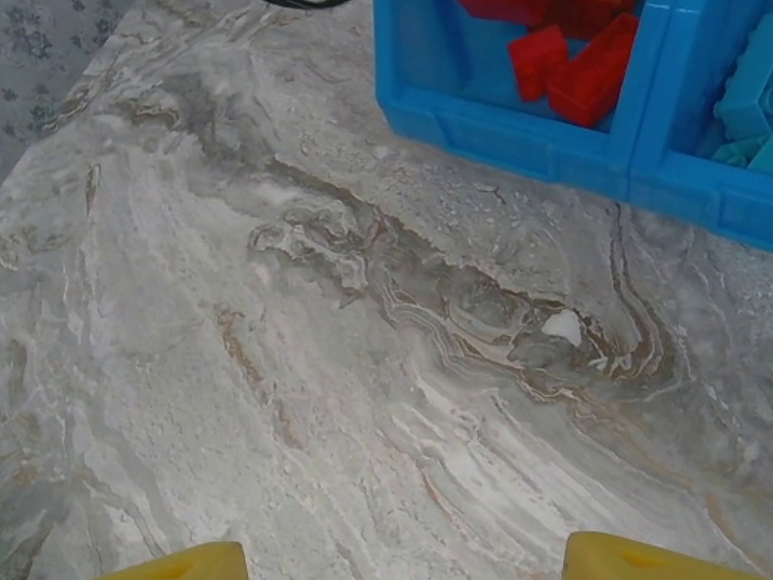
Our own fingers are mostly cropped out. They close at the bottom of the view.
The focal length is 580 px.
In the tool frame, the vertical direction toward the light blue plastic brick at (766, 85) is up.
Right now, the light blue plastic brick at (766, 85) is 32 cm from the gripper tips.
